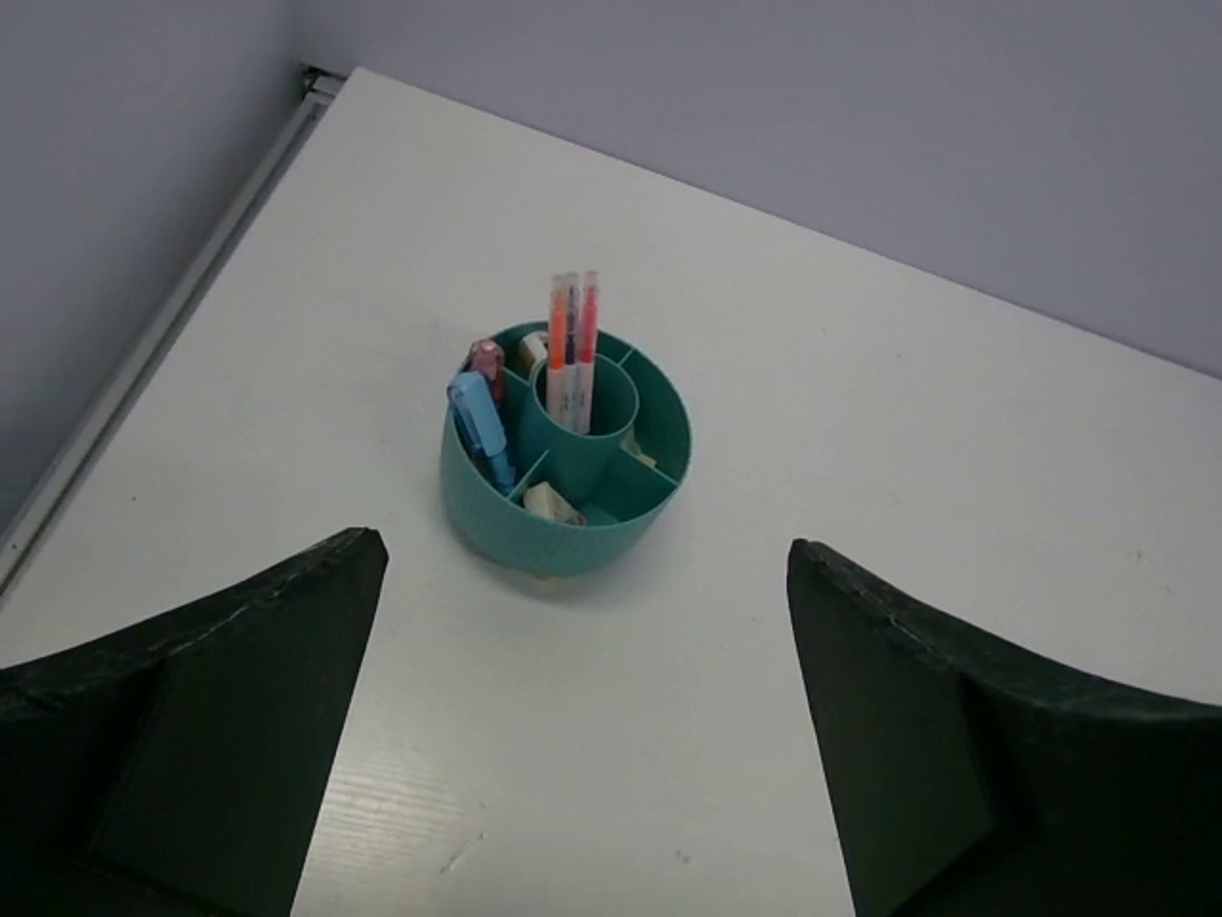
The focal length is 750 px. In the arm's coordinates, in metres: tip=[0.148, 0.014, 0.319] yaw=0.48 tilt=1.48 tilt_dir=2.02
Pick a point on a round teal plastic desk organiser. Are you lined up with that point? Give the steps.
Round teal plastic desk organiser: at (621, 491)
Where the gripper would land, going straight down: (426, 809)
Error right in the image ≈ 0.090 m
Error up in the image ≈ 0.180 m
Image right, in the arm's axes = (cos(yaw), sin(yaw)) = (cos(0.48), sin(0.48)) = (0.887, 0.462)
Image up, in the arm's axes = (-sin(yaw), cos(yaw)) = (-0.462, 0.887)
Move = error right × image right + error up × image up = 0.090 × (0.887, 0.462) + 0.180 × (-0.462, 0.887) = (-0.003, 0.201) m
Goal = tip + move = (0.148, 0.014) + (-0.003, 0.201) = (0.145, 0.215) m
Distance to move = √((-0.003)² + 0.201²) = 0.201 m
Lined up (within 0.02 m)? 0.201 ≥ 0.02, so no
